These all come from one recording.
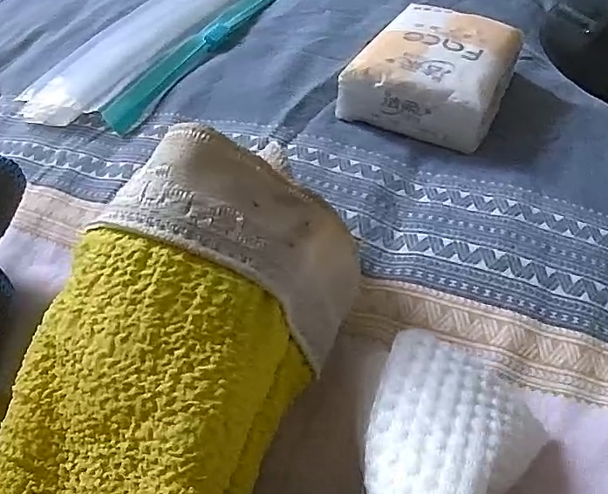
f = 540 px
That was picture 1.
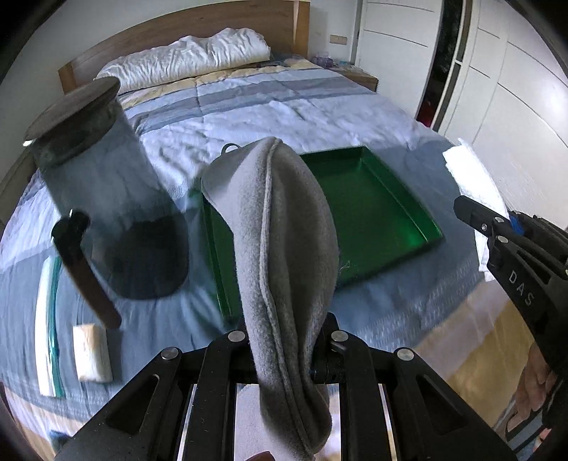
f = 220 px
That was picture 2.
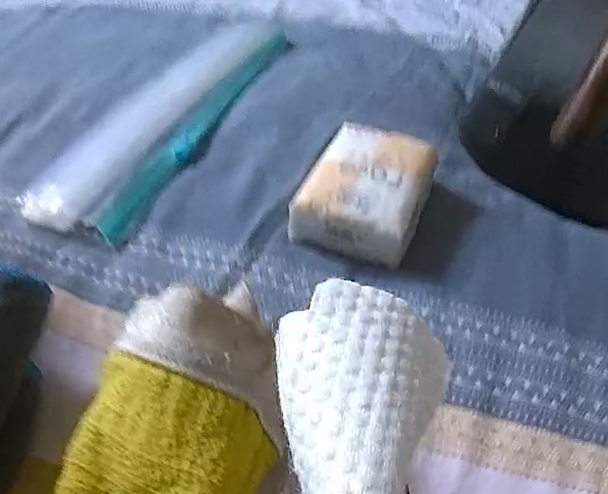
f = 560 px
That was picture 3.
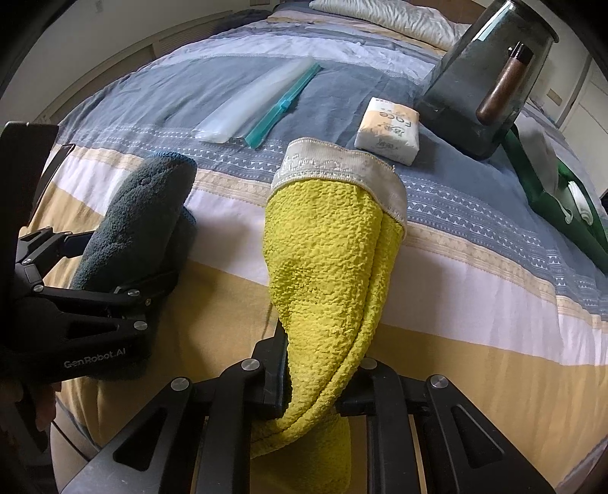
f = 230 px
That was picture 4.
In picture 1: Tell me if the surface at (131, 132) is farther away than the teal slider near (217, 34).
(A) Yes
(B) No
B
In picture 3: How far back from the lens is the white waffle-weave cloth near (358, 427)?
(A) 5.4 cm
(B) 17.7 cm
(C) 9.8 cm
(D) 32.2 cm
C
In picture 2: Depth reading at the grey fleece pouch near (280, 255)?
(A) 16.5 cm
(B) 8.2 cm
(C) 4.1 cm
B
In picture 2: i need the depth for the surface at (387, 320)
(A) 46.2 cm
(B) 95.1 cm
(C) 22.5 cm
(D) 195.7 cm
C
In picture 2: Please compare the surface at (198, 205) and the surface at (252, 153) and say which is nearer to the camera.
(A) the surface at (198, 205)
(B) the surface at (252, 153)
B
